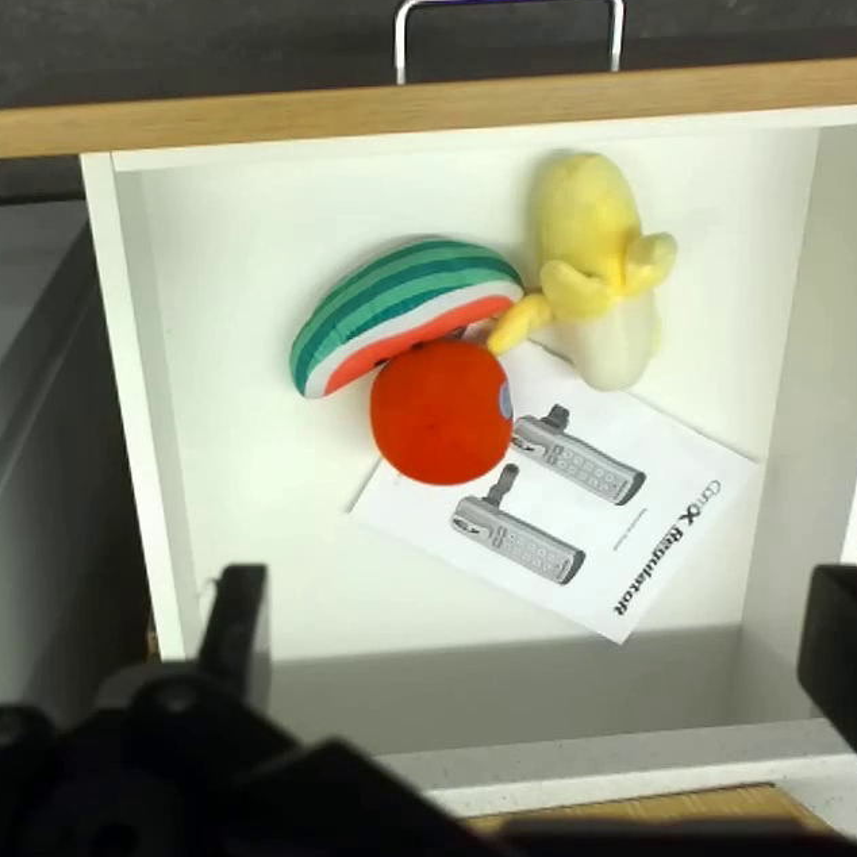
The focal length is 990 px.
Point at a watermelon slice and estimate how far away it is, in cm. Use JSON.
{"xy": [404, 307], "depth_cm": 51.2}
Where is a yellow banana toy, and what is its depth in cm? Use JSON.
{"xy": [594, 239], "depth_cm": 50.5}
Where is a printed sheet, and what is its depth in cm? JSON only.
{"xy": [621, 523], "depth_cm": 64.0}
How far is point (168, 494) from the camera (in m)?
0.54
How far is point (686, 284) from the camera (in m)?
0.57
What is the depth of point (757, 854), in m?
0.09
